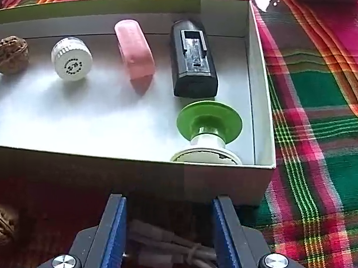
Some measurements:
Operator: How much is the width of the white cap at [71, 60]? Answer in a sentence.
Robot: The white cap at [71, 60] is approximately 1.0 inches in width.
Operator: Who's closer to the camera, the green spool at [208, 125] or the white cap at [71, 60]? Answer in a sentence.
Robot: In this photo, of the green spool at [208, 125] and the white cap at [71, 60], the one closer to the camera is the green spool.
